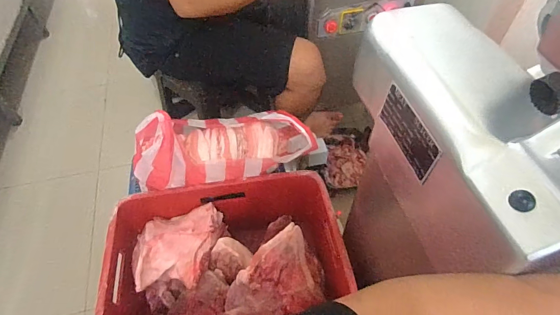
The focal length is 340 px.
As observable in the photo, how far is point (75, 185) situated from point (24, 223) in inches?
9.29

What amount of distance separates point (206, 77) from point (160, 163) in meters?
0.530

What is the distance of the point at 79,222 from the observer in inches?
58.93

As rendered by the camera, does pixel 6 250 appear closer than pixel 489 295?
No

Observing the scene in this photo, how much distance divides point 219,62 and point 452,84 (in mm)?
874

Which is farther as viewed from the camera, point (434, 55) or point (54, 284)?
point (54, 284)

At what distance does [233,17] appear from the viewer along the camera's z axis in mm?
1104

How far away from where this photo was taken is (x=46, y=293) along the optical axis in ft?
4.661

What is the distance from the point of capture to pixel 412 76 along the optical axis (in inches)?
18.70

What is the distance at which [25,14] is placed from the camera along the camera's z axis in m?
2.104

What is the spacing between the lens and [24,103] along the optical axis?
1.840m

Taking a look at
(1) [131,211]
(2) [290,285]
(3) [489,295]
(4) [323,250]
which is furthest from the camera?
(4) [323,250]

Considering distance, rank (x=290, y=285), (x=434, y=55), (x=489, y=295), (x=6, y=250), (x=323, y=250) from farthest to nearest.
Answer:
(x=6, y=250) → (x=323, y=250) → (x=290, y=285) → (x=434, y=55) → (x=489, y=295)

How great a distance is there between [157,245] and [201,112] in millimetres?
555

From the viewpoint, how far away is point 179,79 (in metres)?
1.160

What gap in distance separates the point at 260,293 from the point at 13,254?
117.4 centimetres

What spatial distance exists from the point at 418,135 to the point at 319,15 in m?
0.756

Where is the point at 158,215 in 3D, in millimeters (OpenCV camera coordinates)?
(-323, 155, 900)

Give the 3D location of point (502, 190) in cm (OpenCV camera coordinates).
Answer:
(21.7, 3.3, 33.1)

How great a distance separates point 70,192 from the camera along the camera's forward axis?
1508 millimetres

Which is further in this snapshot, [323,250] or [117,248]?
[323,250]

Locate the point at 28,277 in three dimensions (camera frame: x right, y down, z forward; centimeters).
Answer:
(-100.3, 47.6, 135.2)

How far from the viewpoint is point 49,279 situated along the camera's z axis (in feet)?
4.676
